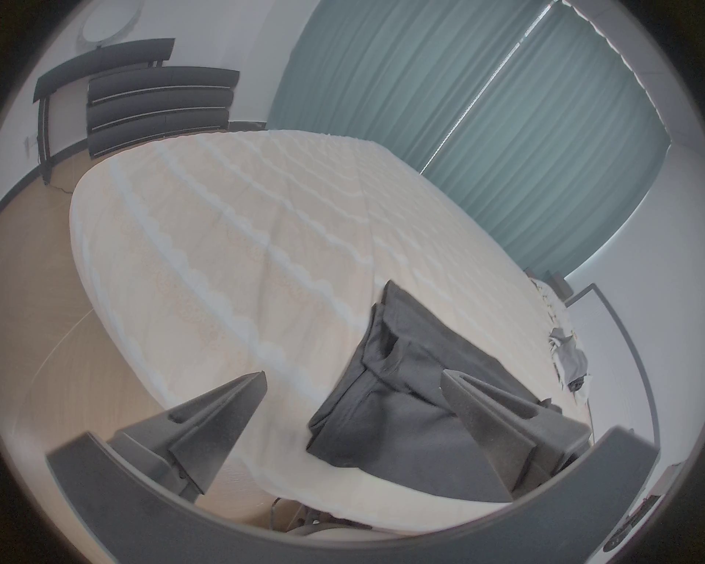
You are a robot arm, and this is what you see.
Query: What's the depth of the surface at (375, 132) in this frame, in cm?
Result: I'd say 132.9 centimetres.
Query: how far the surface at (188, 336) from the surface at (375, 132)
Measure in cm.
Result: Straight line: 180.4 centimetres.
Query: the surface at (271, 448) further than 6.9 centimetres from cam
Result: yes
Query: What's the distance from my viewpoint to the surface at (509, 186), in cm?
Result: It's roughly 112.4 centimetres from the lens.
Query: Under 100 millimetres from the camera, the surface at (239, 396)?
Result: yes
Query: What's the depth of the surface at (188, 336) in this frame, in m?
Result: 0.105 metres, roughly.
